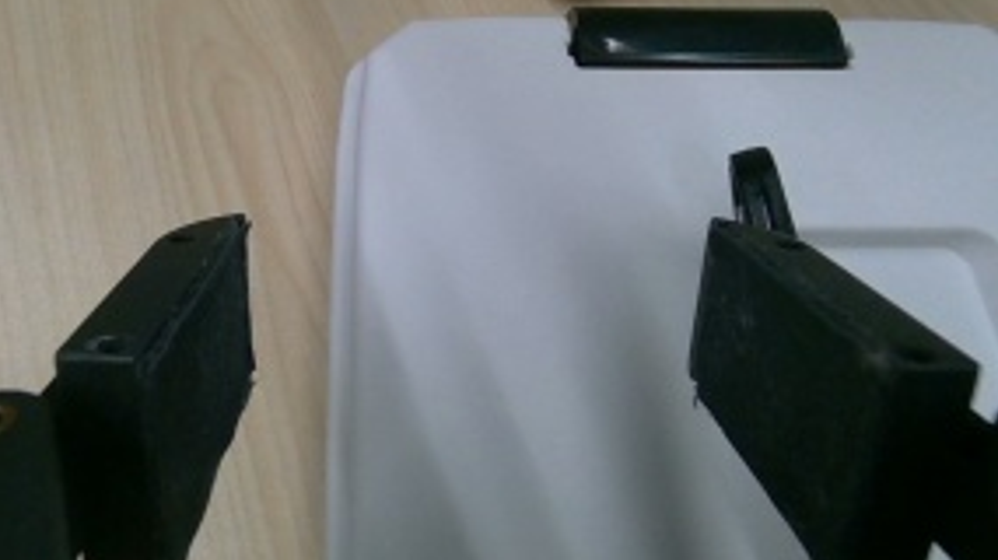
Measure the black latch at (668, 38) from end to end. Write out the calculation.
True size ≈ 6.6 cm
Edge pixels: (572, 38), (842, 38)
Apparent size = 842 − 572 = 270 px
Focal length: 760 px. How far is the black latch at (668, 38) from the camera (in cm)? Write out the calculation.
Depth = focal length × true size / apparent size = 760 × 6.6 / 270 = 18.6 cm
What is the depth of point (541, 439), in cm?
14.2
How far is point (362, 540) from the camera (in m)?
0.14
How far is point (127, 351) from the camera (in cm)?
6.9
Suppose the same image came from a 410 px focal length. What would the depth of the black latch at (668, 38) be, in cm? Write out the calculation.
Depth = focal length × true size / apparent size = 410 × 6.6 / 270 = 10.0 cm
